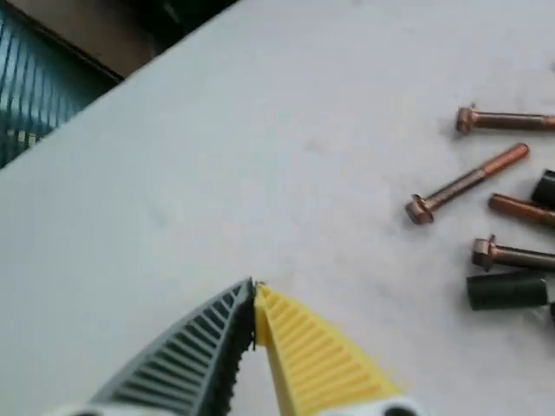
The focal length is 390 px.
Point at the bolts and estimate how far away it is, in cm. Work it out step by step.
Location: (467, 183)
Endpoints: (409, 215), (524, 158)
Size in the image = sqrt((524 - 409)**2 + (215 - 158)**2) = 128 px
Actual size ~ 7.0 cm
Distance from the camera = focal length * actual size / size in the image = 390 * 7.0 / 128 = 21.3 cm
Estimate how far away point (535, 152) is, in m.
0.221
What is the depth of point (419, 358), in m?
0.210
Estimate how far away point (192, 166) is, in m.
0.339
